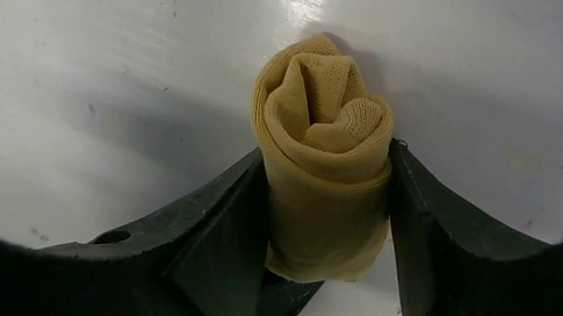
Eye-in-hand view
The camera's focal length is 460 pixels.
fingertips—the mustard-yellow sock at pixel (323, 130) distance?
roughly 3.0 cm
